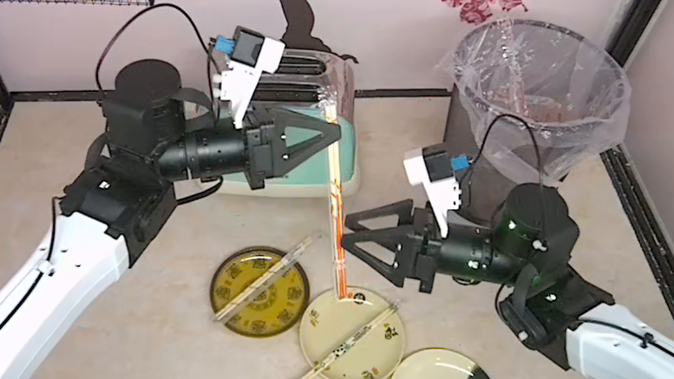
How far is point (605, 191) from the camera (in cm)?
110.0
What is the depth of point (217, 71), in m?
0.601
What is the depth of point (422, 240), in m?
0.638
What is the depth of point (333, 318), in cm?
92.2
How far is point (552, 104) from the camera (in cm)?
101.6
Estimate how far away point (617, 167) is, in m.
1.175
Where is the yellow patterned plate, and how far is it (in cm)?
(279, 303), 95.3 cm
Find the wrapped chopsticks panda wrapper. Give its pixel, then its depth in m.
(385, 314), 0.924 m
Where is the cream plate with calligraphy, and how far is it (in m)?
(341, 316), 0.926 m
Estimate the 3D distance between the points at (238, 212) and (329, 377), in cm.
31.5
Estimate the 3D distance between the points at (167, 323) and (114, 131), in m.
0.476
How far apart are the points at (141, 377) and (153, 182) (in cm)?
44.2
